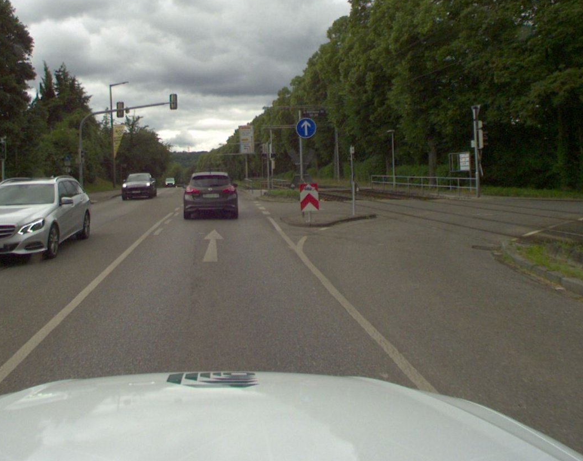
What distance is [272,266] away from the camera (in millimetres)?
8671

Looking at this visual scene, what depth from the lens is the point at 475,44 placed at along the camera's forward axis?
96.4 feet

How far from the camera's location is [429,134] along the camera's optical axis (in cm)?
3588

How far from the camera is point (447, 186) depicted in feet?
114

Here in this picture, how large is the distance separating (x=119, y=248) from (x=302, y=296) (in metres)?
5.08

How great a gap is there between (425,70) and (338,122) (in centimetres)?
1731

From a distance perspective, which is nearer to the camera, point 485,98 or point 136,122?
point 485,98

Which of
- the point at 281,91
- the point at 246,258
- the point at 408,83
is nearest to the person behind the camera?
the point at 246,258

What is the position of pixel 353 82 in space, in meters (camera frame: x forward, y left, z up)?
(43.02, -4.61, 11.60)

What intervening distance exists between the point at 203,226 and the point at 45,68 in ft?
144

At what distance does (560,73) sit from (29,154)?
27.8 m

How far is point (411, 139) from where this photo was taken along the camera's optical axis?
3852cm

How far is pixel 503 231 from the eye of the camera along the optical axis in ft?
45.7

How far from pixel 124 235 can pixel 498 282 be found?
824cm

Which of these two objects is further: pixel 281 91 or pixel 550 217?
pixel 281 91

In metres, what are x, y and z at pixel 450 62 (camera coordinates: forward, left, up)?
(30.97, -8.56, 9.25)

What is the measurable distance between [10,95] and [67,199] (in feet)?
82.0

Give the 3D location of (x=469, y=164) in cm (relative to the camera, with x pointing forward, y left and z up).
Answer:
(3139, -941, 367)

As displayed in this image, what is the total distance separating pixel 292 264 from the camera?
8.91 m

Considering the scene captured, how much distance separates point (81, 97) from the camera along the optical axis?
56.7 metres

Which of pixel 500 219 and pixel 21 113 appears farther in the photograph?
pixel 21 113

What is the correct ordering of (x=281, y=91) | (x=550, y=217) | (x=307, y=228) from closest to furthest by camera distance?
(x=307, y=228)
(x=550, y=217)
(x=281, y=91)

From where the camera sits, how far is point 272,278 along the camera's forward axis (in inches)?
306
